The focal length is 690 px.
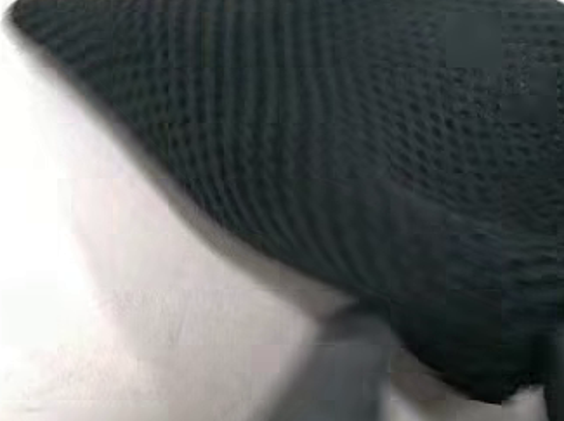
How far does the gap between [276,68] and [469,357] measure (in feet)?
0.217

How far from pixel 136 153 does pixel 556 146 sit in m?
0.076

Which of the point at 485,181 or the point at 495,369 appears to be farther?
the point at 485,181

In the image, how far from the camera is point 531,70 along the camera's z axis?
12.9cm

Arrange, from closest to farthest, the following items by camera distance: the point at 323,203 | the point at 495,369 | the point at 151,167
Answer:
the point at 495,369, the point at 323,203, the point at 151,167

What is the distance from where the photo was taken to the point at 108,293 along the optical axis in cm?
11.5

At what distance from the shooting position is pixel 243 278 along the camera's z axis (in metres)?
0.117

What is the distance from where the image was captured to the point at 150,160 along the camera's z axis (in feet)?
0.435

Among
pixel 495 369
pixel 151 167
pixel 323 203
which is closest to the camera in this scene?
pixel 495 369

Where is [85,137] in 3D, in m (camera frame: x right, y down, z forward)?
(-0.037, -0.014, 0.141)

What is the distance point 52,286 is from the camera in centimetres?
11.6

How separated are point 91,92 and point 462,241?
0.261 feet

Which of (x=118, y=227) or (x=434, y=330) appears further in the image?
(x=118, y=227)

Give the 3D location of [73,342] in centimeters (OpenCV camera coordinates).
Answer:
(-3.1, 2.0, 10.9)

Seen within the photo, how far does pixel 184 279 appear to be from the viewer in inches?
4.63

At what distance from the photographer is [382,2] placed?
14.6cm

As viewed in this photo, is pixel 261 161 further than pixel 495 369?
Yes

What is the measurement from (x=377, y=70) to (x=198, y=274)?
50 millimetres

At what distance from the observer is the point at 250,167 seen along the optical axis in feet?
0.380

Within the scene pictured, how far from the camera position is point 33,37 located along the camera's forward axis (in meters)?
0.153

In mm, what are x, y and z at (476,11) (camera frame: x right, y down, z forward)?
(41, -42, 143)

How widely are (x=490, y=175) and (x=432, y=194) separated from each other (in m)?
0.012

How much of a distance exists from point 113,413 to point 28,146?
6.2 cm
